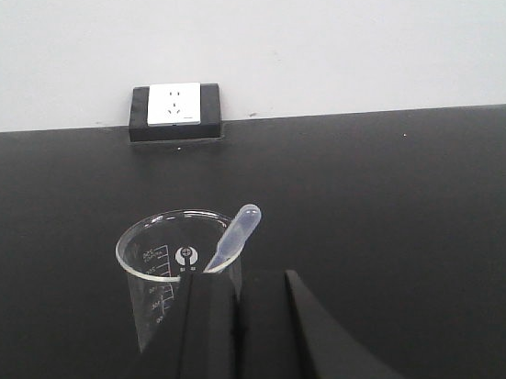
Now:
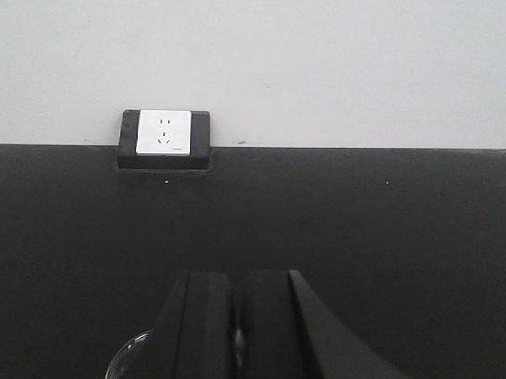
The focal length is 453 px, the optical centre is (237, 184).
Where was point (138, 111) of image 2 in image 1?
[147, 87]
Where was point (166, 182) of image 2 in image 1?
[179, 149]
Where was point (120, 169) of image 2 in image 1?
[133, 142]
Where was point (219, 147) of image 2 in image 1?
[231, 120]
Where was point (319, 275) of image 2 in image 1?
[339, 209]
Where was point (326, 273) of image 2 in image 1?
[347, 208]
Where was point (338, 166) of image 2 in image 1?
[353, 127]
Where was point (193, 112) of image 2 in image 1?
[202, 84]
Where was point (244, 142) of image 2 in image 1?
[255, 114]
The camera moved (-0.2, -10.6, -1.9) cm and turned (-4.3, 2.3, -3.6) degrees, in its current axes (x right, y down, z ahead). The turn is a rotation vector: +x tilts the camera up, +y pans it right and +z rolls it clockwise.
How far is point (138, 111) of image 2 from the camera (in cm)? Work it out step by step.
Match in image 1: (147, 87)
Lens distortion: small
Without the rotation = (147, 87) rotated by (4.3, -2.3, 3.6) degrees = (134, 44)
Disparity in y = 44 − 111 = -67 px
Pixels from centre = 44 − 184 = -140 px
Depth = (focal length × move down − pixels from centre × move ahead) / disparity = (453 × (-10.6) − (-140) × (-1.9)) / (-67) = (-4801.8 − 266) / (-67) = -5067.8 / (-67) = 75.6 cm
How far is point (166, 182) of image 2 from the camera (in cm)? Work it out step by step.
Match in image 1: (179, 149)
Lens distortion: small
Without the rotation = (179, 149) rotated by (4.3, -2.3, 3.6) degrees = (163, 110)
Disparity in y = 110 − 182 = -72 px
Pixels from centre = 110 − 184 = -74 px
Depth = (focal length × move down − pixels from centre × move ahead) / disparity = (453 × (-10.6) − (-74) × (-1.9)) / (-72) = (-4801.8 − 140.6) / (-72) = -4942.4 / (-72) = 68.6 cm
